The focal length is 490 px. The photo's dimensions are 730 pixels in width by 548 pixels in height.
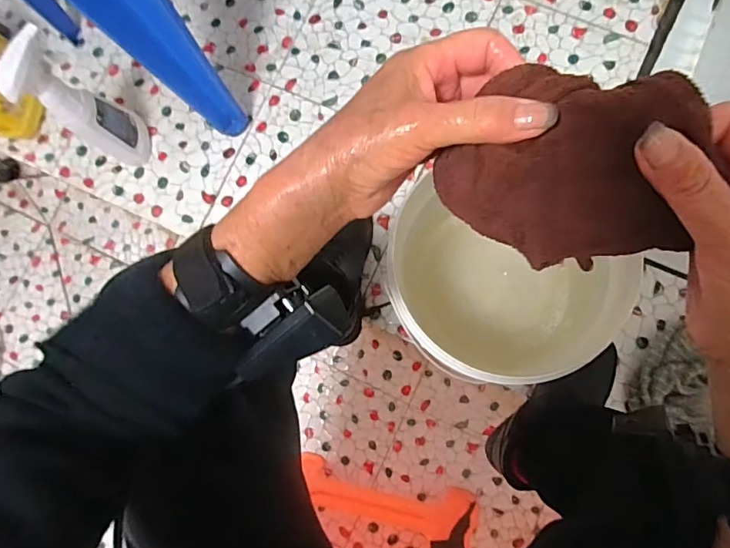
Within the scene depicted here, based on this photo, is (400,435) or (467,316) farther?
(400,435)

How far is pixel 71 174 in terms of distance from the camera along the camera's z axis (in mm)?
896

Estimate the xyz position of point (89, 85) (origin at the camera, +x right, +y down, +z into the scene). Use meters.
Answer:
(-0.496, -0.341, 0.920)

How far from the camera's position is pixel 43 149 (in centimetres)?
91.6

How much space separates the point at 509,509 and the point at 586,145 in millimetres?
879

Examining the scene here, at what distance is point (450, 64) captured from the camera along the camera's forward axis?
235mm

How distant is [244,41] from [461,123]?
79.3 centimetres

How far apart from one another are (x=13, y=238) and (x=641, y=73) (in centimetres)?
133.6

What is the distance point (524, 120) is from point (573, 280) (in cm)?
52.5

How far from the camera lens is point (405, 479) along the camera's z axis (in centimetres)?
94.9

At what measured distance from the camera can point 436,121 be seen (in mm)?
215

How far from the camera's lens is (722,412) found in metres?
0.229

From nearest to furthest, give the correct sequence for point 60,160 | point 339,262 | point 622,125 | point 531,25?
point 622,125 < point 339,262 < point 531,25 < point 60,160

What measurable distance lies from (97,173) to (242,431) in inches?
28.92

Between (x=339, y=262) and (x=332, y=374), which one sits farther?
(x=332, y=374)

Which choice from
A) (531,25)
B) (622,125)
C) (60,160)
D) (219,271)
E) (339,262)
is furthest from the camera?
(60,160)

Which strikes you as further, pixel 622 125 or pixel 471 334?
pixel 471 334

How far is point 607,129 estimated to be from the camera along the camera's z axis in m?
0.208

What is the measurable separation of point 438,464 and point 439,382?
0.510ft

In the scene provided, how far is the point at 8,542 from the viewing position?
213 millimetres

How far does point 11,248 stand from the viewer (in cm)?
116.6

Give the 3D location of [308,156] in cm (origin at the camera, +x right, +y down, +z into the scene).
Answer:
(-2.6, -5.5, 23.4)

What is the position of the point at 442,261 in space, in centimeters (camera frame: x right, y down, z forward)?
(11.6, -1.8, 72.3)
